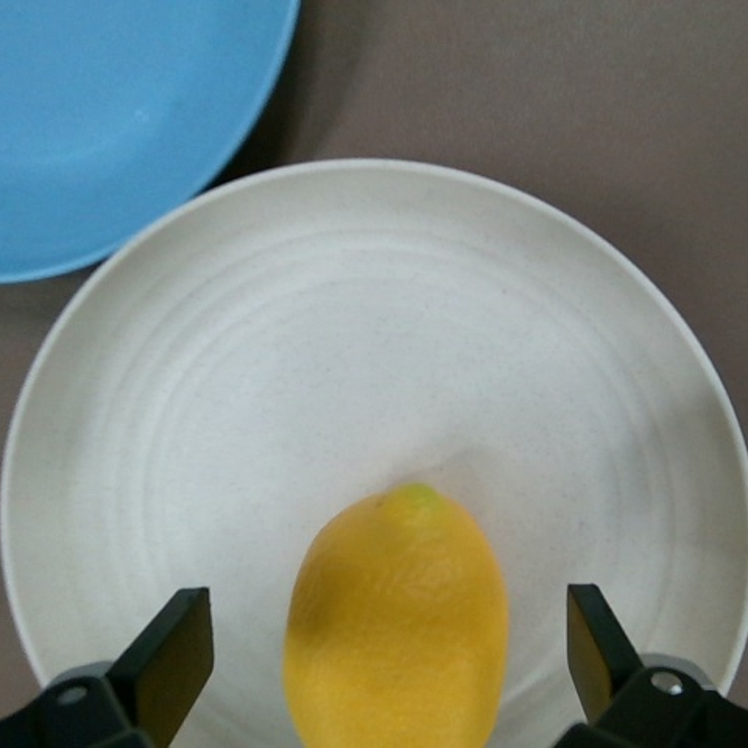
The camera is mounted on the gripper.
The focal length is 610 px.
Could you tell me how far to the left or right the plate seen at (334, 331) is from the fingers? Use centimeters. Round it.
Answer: Left 2 centimeters
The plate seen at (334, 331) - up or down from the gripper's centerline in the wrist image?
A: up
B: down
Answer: A: up
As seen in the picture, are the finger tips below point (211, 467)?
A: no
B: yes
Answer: B: yes
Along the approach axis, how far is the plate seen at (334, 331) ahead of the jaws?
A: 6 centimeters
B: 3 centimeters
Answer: B: 3 centimeters
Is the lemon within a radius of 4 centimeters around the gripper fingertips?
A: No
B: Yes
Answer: B: Yes
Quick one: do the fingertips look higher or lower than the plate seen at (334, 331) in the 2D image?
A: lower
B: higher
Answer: A: lower
